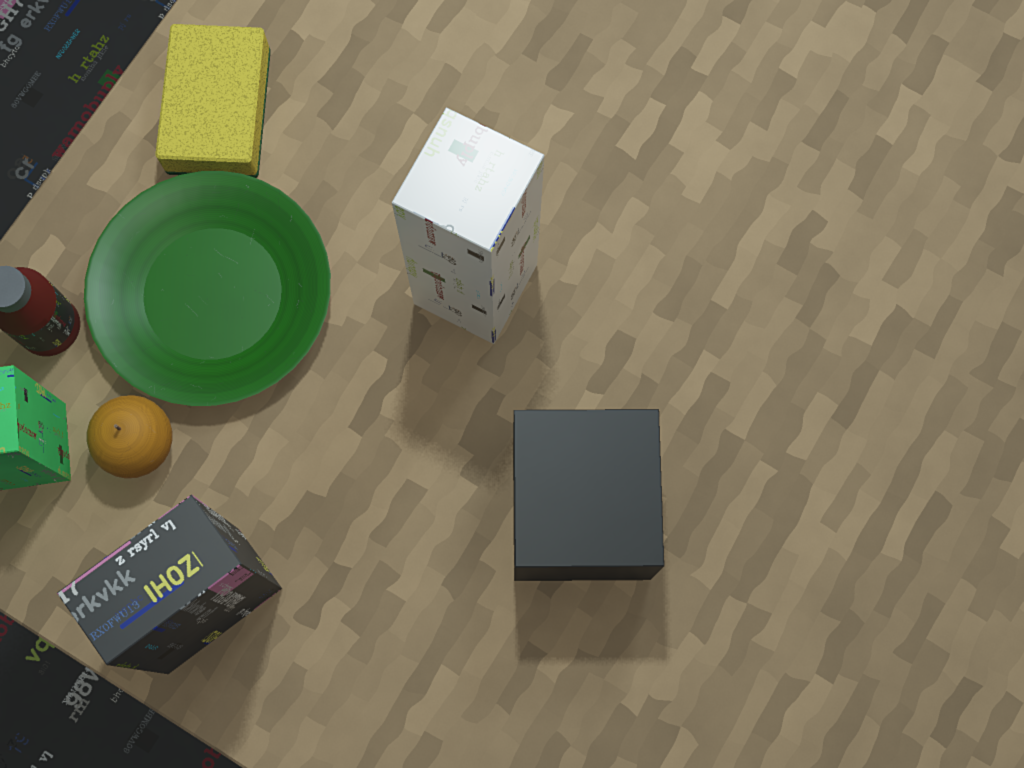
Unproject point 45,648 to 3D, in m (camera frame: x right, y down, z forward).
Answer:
(-0.638, 0.362, 1.900)

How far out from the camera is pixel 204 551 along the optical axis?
856 millimetres

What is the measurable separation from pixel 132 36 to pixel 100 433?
1.301 metres

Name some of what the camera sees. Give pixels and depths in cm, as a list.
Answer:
- box [169, 590]: 85.0 cm

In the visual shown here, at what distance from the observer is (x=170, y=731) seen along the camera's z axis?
6.151 feet

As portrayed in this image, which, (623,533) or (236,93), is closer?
(623,533)

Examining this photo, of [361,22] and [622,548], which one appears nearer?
[622,548]

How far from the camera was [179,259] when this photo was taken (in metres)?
1.066

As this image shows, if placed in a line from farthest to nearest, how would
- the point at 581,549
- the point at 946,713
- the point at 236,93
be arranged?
1. the point at 236,93
2. the point at 946,713
3. the point at 581,549

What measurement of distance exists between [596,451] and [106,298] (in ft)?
1.289

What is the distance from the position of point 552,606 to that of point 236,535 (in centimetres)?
23.2

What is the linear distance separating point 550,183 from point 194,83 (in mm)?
284

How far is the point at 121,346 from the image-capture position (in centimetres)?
103.7

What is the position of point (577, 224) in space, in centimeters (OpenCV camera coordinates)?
(5.1, -12.4, 107.8)

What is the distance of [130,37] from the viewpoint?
211.9cm

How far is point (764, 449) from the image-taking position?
40.80 inches

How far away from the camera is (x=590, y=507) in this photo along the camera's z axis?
3.059ft

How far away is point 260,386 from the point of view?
40.31 inches
